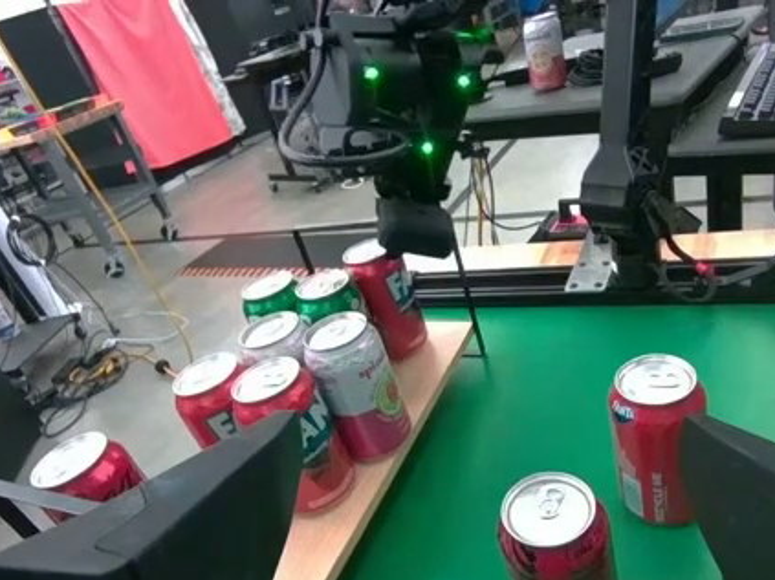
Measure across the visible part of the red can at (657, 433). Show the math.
Real span ≈ 12.8 cm
Endpoints: (657, 355), (657, 524)
Span in the image = 524 - 355 = 169 px
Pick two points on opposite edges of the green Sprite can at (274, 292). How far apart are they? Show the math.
Real span ≈ 5.4 cm
Endpoints: (242, 301), (294, 288)
Span in the image = √((294 - 242)² + (301 - 288)²) = 54 px
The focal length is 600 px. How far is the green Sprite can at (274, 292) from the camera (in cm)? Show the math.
Distance from the camera = focal length · real span / span in the image = 600 · 5.4 / 54 = 60.0 cm
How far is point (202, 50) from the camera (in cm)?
517.9
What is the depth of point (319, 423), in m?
0.457
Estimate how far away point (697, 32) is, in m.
1.154
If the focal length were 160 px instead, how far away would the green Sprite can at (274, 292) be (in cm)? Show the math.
Distance from the camera = focal length · real span / span in the image = 160 · 5.4 / 54 = 16.0 cm
